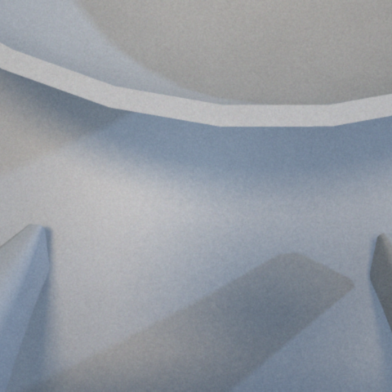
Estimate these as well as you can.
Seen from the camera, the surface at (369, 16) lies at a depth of 13.3 cm.
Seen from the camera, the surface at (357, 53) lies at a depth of 12.3 cm.
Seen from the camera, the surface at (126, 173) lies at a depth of 14.9 cm.
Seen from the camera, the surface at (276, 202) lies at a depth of 15.0 cm.
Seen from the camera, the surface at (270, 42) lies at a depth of 13.4 cm.
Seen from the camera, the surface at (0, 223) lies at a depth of 14.7 cm.
